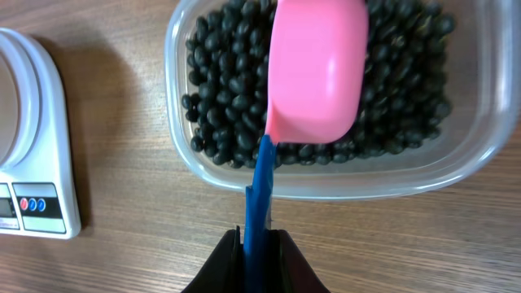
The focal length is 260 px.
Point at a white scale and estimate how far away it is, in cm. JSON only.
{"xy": [38, 204], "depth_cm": 27.2}
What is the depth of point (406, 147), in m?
0.148
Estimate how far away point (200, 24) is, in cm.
14.5
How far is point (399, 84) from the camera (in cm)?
14.6
